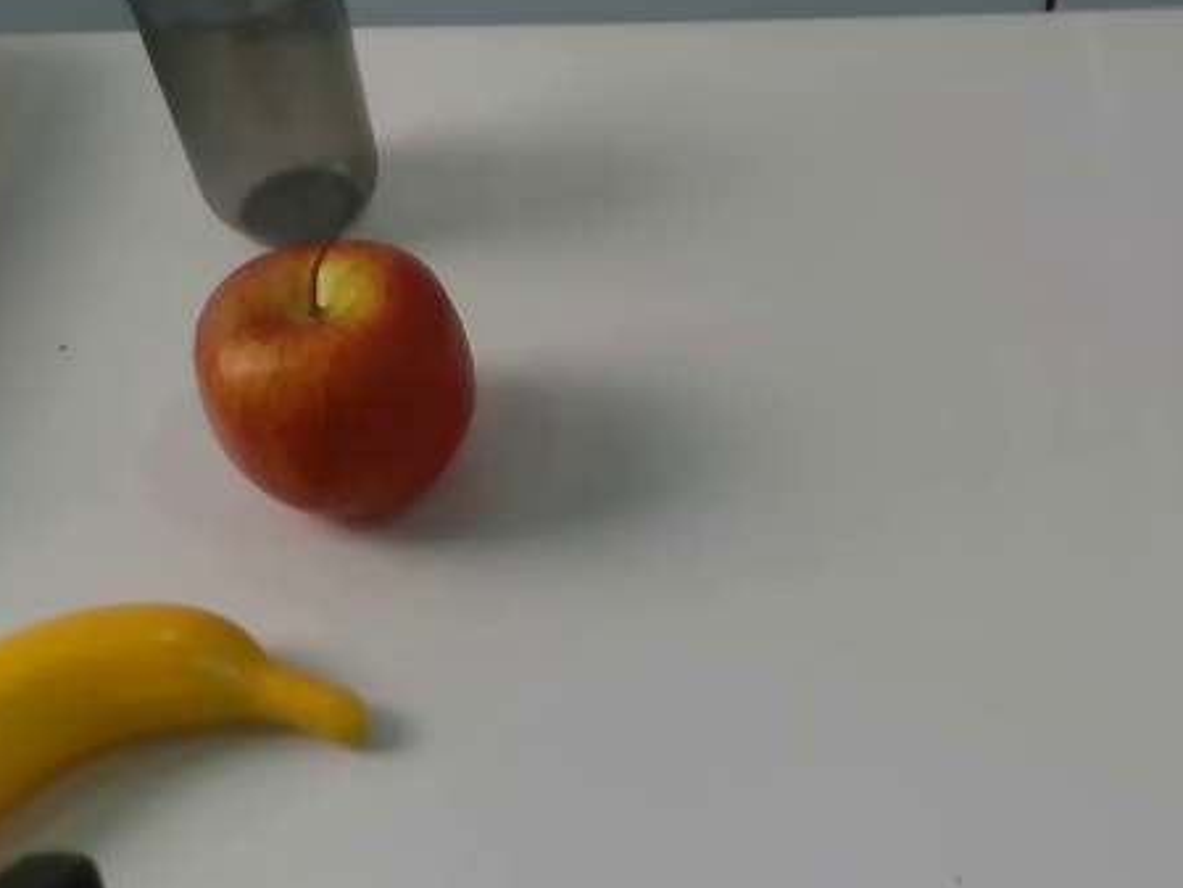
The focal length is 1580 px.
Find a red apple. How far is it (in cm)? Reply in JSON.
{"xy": [335, 380], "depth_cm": 43.7}
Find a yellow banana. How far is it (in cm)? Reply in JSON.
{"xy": [40, 718], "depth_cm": 41.3}
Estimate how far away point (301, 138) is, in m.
0.55
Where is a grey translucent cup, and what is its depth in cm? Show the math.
Position in the image: (251, 69)
Edges: (167, 99), (353, 59)
Size in the image = sqrt((353 - 167)^2 + (99 - 59)^2) = 190 px
True size: about 6.4 cm
Distance from the camera = focal length * true size / size in the image = 1580 * 6.4 / 190 = 53.2 cm
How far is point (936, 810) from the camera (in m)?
0.41
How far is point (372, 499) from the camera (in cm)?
46.1
